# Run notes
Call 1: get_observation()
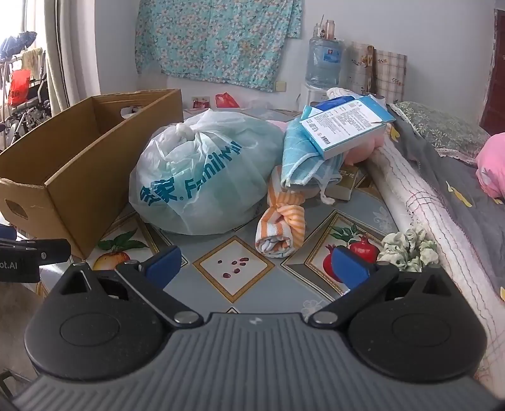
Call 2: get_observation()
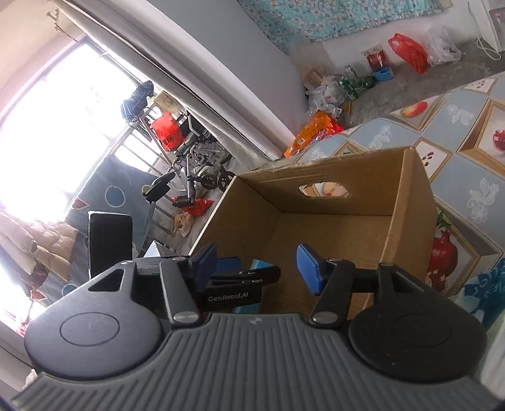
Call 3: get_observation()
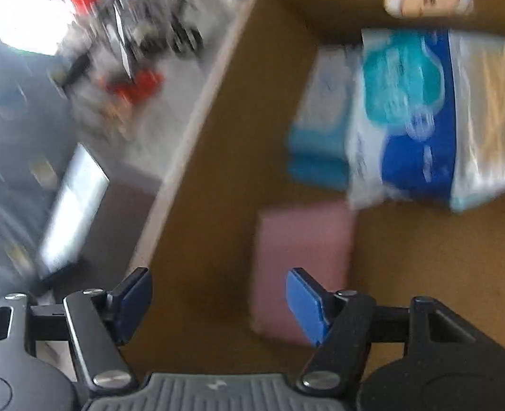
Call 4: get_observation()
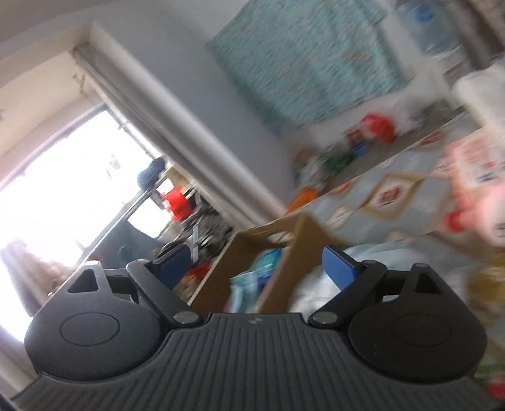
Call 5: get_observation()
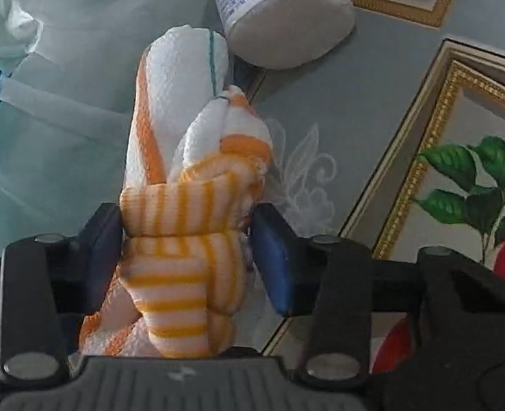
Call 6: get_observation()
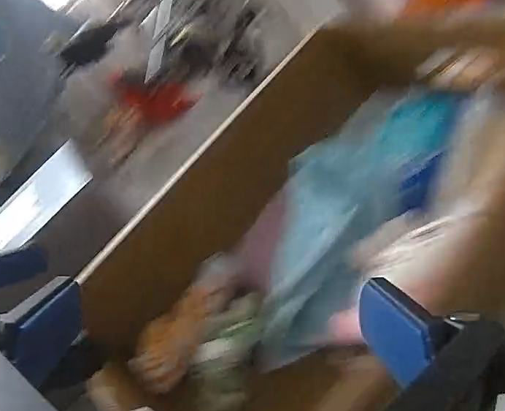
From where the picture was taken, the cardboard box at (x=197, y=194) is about 0.523 meters away.
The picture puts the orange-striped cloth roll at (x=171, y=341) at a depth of 0.463 meters.
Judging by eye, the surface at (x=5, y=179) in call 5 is 0.190 meters from the camera.
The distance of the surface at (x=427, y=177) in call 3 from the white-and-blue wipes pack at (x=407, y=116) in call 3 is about 0.049 meters.
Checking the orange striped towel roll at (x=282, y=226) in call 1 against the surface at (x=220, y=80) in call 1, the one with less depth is the orange striped towel roll at (x=282, y=226) in call 1.
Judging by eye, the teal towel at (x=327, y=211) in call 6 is 0.443 meters from the camera.
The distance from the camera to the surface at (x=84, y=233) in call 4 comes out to 2.158 meters.
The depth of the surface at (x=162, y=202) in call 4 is 2.531 meters.
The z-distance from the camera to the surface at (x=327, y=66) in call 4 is 1.506 meters.
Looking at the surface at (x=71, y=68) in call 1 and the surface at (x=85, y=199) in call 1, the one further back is the surface at (x=71, y=68) in call 1.
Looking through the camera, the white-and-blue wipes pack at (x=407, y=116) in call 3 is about 0.245 meters away.
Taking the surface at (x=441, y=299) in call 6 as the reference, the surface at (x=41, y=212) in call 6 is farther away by 0.954 meters.
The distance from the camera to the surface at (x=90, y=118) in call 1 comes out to 0.531 meters.
